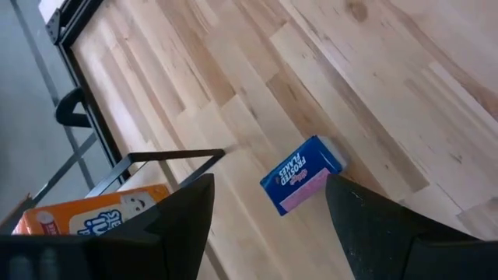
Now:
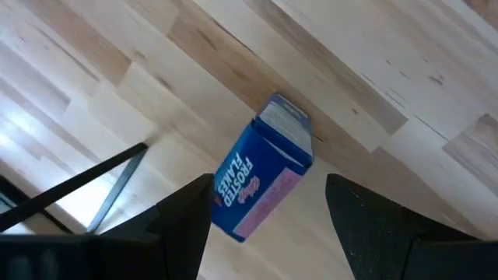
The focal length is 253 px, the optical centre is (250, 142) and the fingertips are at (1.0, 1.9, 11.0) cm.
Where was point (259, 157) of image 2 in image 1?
[310, 158]
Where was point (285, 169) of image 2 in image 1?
[324, 168]
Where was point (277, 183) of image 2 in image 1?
[317, 177]
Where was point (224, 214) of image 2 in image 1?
[278, 190]
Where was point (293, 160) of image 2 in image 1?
[331, 165]
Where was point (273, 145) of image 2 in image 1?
[321, 153]
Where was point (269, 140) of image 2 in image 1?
[319, 149]
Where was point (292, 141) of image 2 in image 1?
[333, 155]
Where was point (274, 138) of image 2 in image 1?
[322, 149]
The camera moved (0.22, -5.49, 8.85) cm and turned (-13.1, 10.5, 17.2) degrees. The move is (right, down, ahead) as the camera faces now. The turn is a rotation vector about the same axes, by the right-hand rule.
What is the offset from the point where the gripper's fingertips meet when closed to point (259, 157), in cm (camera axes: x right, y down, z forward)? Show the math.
Same point in image 1: (310, 158)
Lens distortion: small
Without the rotation = (310, 158) rotated by (13.1, -10.5, -17.2) degrees = (257, 89)
Disparity in y = 89 - 157 = -68 px
Pixels from centre = 89 - 142 = -53 px
Depth = (focal length * move down - pixels from centre * move ahead) / disparity = (253 * (-5.49) - (-53) * 8.85) / (-68) = (-1388.97 - (-469.05)) / (-68) = -919.92 / (-68) = 13.5 cm
Right of the camera = (x - centre x) * depth / focal length = (259 - 250) * 13.5 / 253 = 0.5 cm
Down from the camera = (y - centre y) * depth / focal length = (157 - 142) * 13.5 / 253 = 0.8 cm
Offset = (right, down, depth) - fingertips = (0.5, 0.8, 13.5) - (1.0, 1.9, 11.0) = (-0.5, -1.1, 2.5) cm
Between the fingers? no
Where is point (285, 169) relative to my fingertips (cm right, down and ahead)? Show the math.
Same point in image 1: (324, 168)
Lens distortion: small
Without the rotation = (324, 168) rotated by (13.1, -10.5, -17.2) degrees = (272, 95)
Disparity in y = 95 - 169 = -74 px
Pixels from centre = 95 - 142 = -47 px
Depth = (focal length * move down - pixels from centre * move ahead) / disparity = (253 * (-5.49) - (-47) * 8.85) / (-74) = (-1388.97 - (-415.95)) / (-74) = -973.02 / (-74) = 13.1 cm
Right of the camera = (x - centre x) * depth / focal length = (285 - 250) * 13.1 / 253 = 1.8 cm
Down from the camera = (y - centre y) * depth / focal length = (169 - 142) * 13.1 / 253 = 1.4 cm
Offset = (right, down, depth) - fingertips = (1.8, 1.4, 13.1) - (1.0, 1.9, 11.0) = (0.8, -0.5, 2.1) cm
Between the fingers? no
